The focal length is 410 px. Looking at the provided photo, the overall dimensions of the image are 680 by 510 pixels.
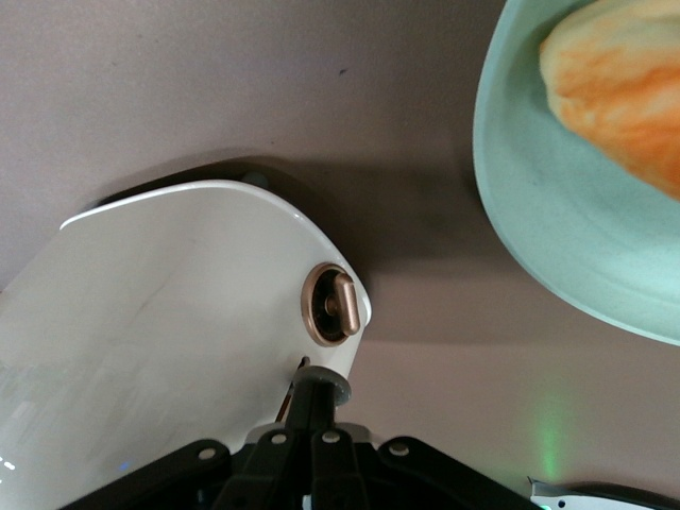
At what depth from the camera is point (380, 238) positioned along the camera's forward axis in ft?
0.701

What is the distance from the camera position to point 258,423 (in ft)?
0.503

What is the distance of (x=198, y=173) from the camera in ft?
0.721

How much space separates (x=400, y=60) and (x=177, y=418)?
0.141 meters

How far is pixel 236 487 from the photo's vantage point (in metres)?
0.081

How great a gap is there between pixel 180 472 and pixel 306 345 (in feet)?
0.296

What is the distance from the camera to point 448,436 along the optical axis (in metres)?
0.423

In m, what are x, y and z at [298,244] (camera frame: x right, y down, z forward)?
(-0.021, -0.005, 0.187)

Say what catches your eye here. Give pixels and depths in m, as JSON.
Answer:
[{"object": "bronze round knob", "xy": [335, 307], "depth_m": 0.193}, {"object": "small grey toaster button", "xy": [343, 392], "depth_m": 0.158}]

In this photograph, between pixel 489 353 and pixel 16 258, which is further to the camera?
pixel 16 258

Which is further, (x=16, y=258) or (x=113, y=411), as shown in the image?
(x=16, y=258)

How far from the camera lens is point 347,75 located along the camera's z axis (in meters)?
0.149

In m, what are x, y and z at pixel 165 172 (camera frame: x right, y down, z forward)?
(-0.101, -0.047, 0.229)

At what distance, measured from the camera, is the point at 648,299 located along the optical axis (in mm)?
164

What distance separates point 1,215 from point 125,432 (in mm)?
330

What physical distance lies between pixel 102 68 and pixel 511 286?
222 mm

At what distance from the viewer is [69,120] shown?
0.723 feet

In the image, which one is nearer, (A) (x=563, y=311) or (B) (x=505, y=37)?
(B) (x=505, y=37)
